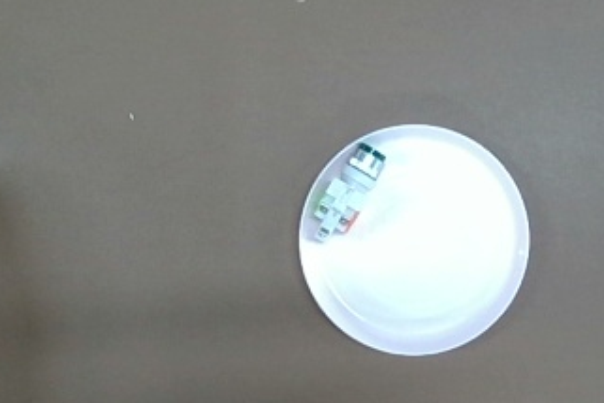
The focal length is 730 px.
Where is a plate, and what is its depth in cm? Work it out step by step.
Location: (426, 272)
Opposite edges: (414, 125), (414, 354)
Apparent size = 354 - 125 = 229 px
Actual size ≈ 18.5 cm
Depth = focal length · actual size / apparent size = 730 · 18.5 / 229 = 59.0 cm
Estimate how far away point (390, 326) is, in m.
0.607
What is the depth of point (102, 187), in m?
0.604
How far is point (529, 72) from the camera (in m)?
0.580
